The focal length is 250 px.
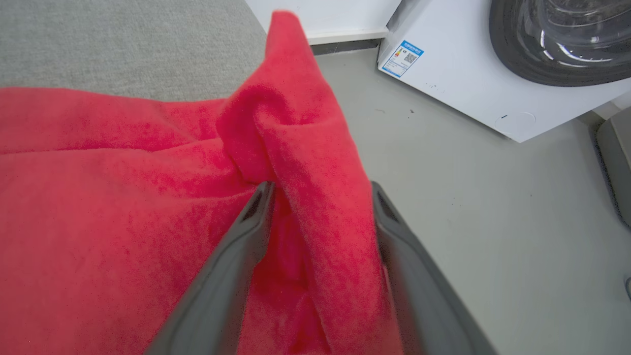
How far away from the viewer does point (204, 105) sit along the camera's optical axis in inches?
6.37

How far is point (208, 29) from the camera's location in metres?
0.20

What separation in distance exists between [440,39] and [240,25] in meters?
0.67

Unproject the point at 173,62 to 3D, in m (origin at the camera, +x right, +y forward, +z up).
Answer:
(-0.097, 0.167, 0.079)

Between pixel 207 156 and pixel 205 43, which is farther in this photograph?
pixel 205 43

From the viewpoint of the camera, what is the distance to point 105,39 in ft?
0.50

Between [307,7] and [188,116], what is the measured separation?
0.53 meters

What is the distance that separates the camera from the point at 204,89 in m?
0.17

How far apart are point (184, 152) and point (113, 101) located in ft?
0.16

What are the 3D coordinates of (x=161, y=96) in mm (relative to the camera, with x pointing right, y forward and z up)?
(-96, 153, 51)

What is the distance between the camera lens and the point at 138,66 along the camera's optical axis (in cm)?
15.4

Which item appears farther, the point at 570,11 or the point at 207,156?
the point at 570,11

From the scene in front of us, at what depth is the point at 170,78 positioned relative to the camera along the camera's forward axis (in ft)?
0.53

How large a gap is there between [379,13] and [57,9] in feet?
2.39

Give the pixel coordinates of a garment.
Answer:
(94,197)

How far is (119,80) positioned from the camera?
0.14 m

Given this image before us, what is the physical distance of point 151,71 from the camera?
157 millimetres

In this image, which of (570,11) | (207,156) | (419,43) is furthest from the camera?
(419,43)
